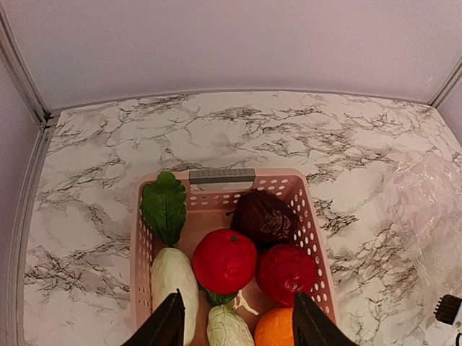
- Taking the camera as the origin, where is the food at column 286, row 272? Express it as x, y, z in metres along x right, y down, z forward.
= (0.052, 0.098, 0.236)
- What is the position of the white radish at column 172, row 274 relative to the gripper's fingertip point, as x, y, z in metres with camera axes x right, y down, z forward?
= (-0.071, 0.054, 0.156)
